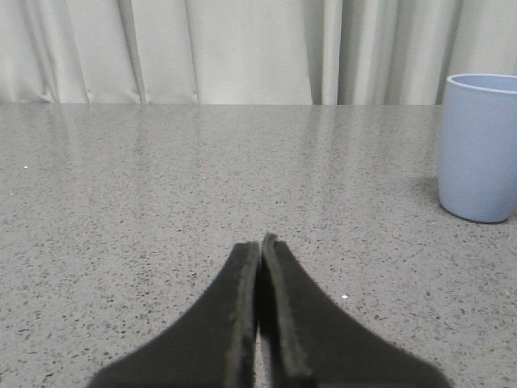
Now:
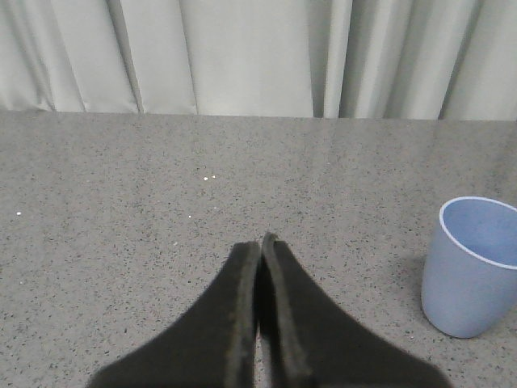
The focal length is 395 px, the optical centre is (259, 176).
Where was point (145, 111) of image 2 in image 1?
[148, 101]
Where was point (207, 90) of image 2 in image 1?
[208, 80]
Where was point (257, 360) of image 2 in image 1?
hidden
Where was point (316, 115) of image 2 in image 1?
[315, 103]
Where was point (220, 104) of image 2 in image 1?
[221, 95]
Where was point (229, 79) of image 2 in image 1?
[229, 68]
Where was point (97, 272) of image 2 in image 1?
[94, 191]
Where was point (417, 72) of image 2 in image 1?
[409, 60]
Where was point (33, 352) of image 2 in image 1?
[18, 241]
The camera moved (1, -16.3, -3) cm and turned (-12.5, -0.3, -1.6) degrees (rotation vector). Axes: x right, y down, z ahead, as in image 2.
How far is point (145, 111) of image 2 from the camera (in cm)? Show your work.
Match in image 1: (148, 101)
Lens distortion: small
Without the rotation = (148, 101) rotated by (12.5, 0.3, 1.6) degrees = (146, 3)
Parallax in y = 3 - 111 = -108 px
Pixels from centre = 3 - 176 = -173 px
Depth = (focal length * move down - pixels from centre * move ahead) / parallax = (395 * (-16.3) - (-173) * (-3)) / (-108) = (-6438.5 - 519) / (-108) = -6957.5 / (-108) = 64.4 cm
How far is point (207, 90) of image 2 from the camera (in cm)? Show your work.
Match in image 1: (208, 80)
Lens distortion: small
Without the rotation = (208, 80) rotated by (12.5, 0.3, 1.6) degrees = (210, -19)
Parallax in y = -19 - 90 = -109 px
Pixels from centre = -19 - 176 = -195 px
Depth = (focal length * move down - pixels from centre * move ahead) / parallax = (395 * (-16.3) - (-195) * (-3)) / (-109) = (-6438.5 - 585) / (-109) = -7023.5 / (-109) = 64.4 cm
